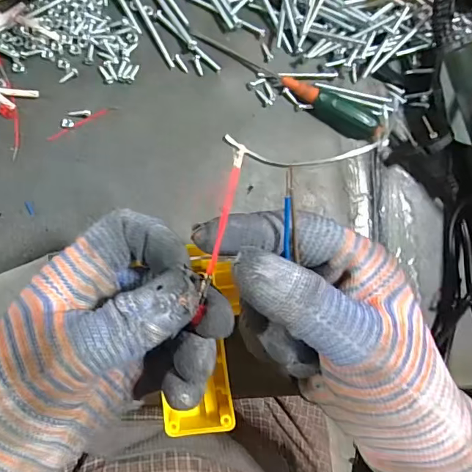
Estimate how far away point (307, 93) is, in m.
0.29
